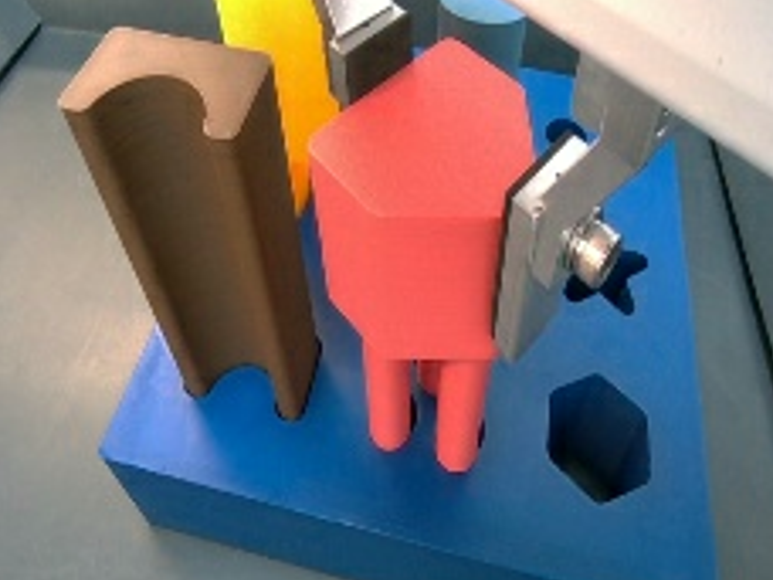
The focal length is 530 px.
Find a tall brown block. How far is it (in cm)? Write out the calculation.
Location: (181, 140)
Endpoints: (119, 237), (293, 207)
Apparent size = √((293 − 119)² + (237 − 207)²) = 177 px
Real size ≈ 5.2 cm
Distance from the camera = focal length × real size / apparent size = 530 × 5.2 / 177 = 15.6 cm
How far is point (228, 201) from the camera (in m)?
0.138
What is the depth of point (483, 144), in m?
0.126
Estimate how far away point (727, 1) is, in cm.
6.1
